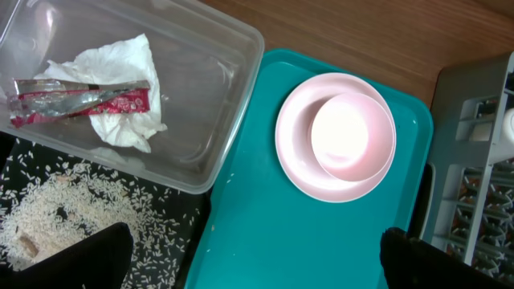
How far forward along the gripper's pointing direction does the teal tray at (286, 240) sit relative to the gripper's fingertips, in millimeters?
around 211 mm
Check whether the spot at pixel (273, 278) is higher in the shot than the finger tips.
no
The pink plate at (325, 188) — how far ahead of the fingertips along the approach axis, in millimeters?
around 245 mm
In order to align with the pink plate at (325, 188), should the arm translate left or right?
right
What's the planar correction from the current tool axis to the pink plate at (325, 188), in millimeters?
right by 99 mm, down by 152 mm
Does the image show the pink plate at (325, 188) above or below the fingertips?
above
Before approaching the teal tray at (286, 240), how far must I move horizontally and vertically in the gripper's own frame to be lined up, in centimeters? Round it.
right by 4 cm, down by 22 cm
